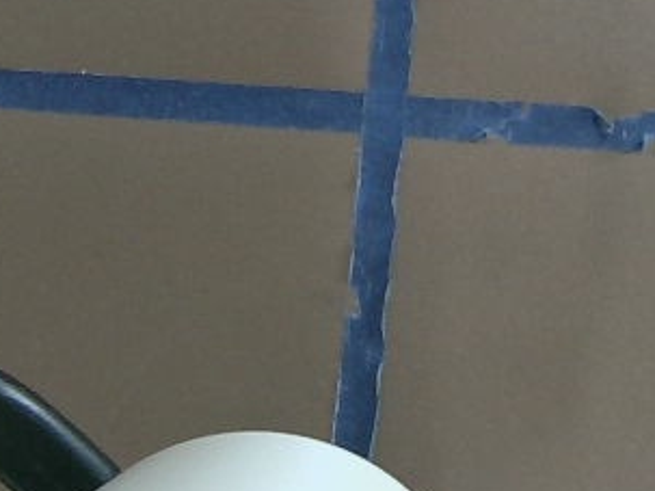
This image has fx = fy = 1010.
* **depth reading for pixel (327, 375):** 23 cm
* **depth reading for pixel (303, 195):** 23 cm
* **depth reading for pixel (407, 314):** 23 cm
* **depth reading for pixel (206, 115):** 24 cm
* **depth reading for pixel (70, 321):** 24 cm
